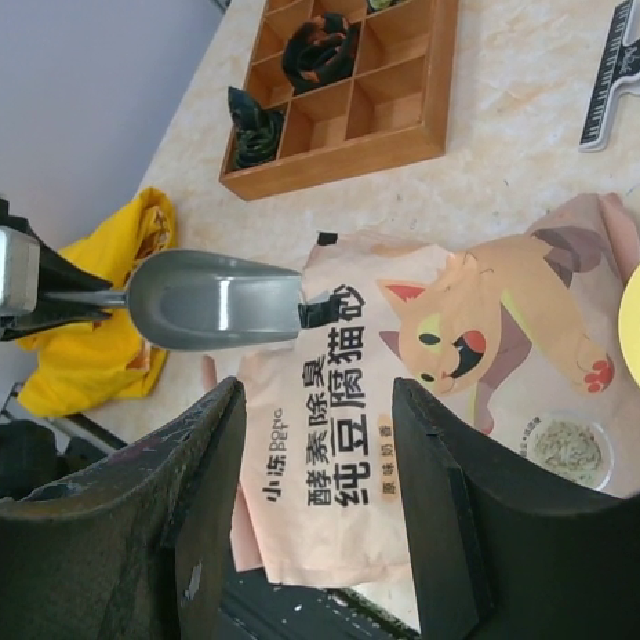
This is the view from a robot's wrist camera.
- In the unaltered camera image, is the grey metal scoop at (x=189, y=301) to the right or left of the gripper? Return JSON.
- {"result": "left"}
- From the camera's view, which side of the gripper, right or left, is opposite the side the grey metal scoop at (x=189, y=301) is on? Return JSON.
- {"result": "right"}
